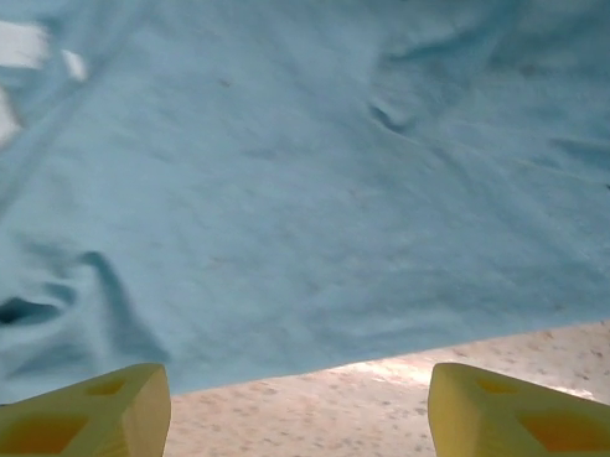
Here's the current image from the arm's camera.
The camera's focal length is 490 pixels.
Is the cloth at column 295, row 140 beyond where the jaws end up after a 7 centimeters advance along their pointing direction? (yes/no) yes
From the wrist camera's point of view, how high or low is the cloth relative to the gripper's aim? up by 1.0 centimeters
